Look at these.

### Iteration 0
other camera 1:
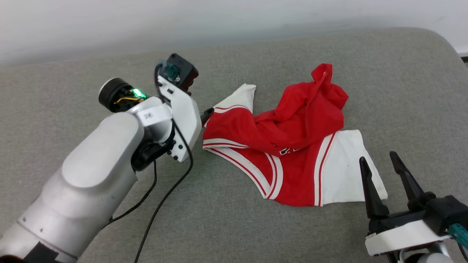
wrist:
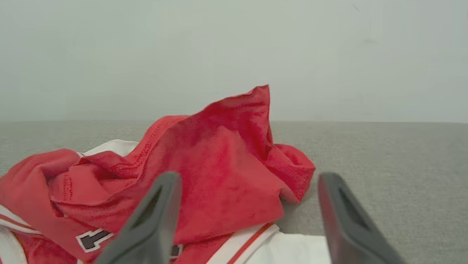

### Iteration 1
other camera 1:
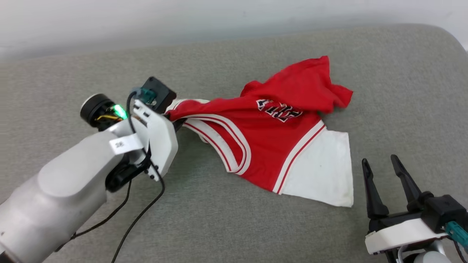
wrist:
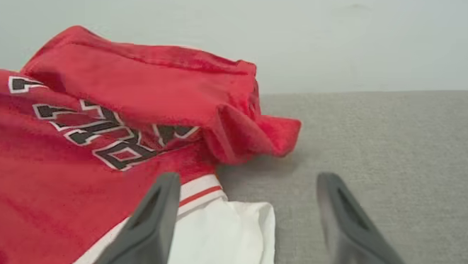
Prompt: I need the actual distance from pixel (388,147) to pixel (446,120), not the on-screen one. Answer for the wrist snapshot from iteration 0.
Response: About 0.302 m

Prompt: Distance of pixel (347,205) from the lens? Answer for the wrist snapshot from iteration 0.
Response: About 0.091 m

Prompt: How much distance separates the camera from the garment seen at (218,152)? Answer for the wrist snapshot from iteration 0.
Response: About 0.254 m

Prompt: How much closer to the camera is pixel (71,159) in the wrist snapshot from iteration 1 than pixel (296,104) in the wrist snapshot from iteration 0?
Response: 0.380 m

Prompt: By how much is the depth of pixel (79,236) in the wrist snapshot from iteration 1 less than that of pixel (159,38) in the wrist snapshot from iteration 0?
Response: 0.384 m

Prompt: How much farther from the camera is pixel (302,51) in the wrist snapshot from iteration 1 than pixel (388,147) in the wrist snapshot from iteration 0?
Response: 0.202 m

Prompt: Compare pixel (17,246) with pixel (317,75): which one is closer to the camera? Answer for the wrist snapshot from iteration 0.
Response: Pixel (17,246)

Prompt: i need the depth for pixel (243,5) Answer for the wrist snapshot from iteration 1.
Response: About 0.554 m

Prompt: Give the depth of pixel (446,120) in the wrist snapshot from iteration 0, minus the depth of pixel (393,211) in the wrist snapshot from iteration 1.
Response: 0.362 m

